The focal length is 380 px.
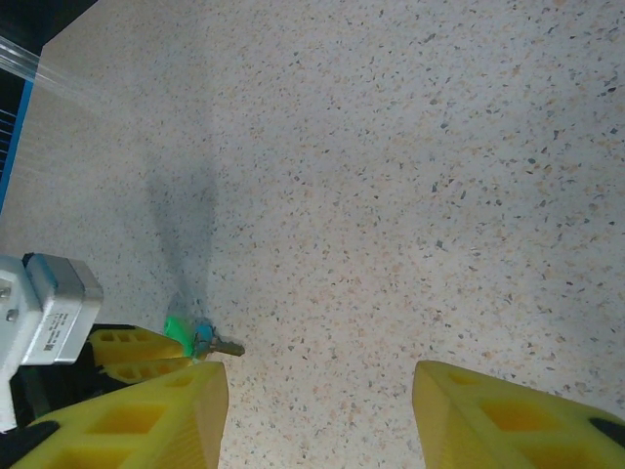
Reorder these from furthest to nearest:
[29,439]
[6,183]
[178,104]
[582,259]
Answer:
[6,183] → [178,104] → [582,259] → [29,439]

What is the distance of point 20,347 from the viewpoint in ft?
0.54

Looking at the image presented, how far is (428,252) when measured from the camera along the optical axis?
203 millimetres

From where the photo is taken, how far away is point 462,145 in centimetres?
20.5

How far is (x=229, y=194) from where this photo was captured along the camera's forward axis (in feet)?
1.00

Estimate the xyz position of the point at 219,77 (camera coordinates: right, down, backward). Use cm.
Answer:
(-8.7, -14.7, -34.8)

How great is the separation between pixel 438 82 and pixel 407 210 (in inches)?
3.05

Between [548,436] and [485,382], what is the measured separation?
17mm

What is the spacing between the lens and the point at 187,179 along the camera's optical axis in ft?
1.12

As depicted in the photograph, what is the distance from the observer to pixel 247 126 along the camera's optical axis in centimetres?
31.0

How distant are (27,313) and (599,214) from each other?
248mm

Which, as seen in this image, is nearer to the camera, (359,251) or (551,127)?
(551,127)

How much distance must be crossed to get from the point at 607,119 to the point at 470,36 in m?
0.09

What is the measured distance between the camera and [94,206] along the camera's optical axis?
0.43 m

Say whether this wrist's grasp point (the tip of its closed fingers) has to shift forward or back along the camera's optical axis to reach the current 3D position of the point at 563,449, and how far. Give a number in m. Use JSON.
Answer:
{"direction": "back", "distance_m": 0.034}

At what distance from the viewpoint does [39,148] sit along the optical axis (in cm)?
58.4

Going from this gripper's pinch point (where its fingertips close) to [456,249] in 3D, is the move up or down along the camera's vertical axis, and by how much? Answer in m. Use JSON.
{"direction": "up", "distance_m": 0.029}

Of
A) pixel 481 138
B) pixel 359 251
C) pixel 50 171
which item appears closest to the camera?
pixel 481 138

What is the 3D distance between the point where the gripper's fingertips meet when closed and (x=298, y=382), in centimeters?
14.7

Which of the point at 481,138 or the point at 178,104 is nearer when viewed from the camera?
the point at 481,138

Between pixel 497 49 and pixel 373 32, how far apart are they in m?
0.09

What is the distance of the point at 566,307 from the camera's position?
163 millimetres

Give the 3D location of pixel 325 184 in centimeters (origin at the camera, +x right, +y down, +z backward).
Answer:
(0.8, -3.6, -25.2)

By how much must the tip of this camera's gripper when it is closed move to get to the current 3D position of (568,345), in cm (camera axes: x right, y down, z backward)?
(10.6, 1.0, -6.6)

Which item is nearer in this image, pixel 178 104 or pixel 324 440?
pixel 324 440

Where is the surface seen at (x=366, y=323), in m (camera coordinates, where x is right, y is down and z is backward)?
(0.029, 0.048, -0.214)

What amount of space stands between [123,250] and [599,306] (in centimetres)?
37.9
